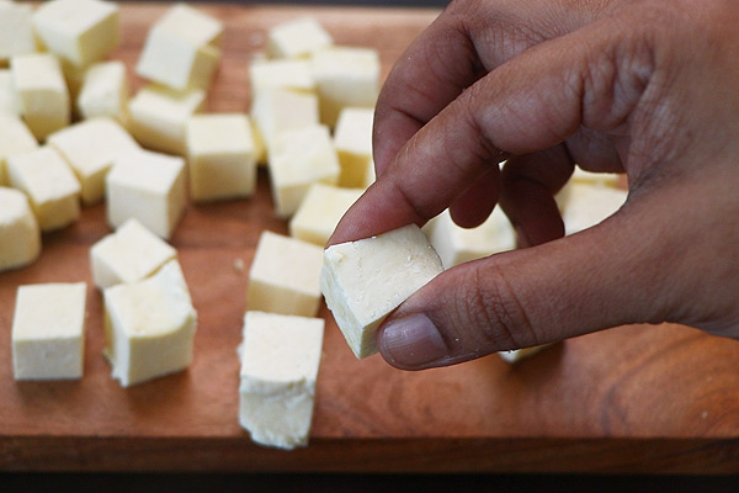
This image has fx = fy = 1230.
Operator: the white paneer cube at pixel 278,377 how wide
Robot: ~17 millimeters.
